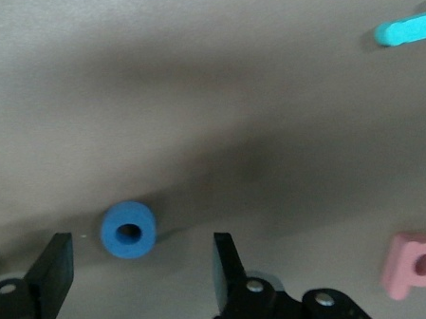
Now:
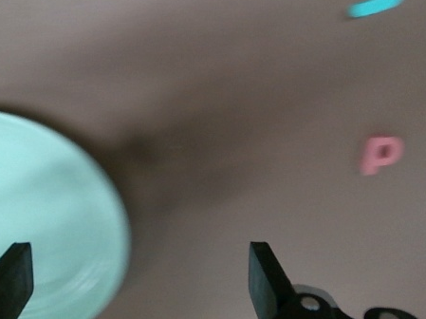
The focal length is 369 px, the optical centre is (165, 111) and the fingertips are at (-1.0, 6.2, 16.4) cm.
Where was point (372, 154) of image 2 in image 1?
[404, 267]
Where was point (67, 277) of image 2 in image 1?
out of view
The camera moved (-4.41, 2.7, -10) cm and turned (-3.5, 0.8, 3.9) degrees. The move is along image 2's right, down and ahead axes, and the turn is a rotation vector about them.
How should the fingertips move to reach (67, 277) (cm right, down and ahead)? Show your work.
In image 1: out of view, so can't triangulate
Estimated depth ≈ 28.5 cm
Right of the camera ≈ -7.6 cm
Down from the camera ≈ 13.0 cm
Offset = (right, down, depth) − fingertips = (-7.6, 13.0, 28.5) − (-1.0, 6.2, 16.4) = (-6.6, 6.8, 12.1) cm
Between the fingers? no
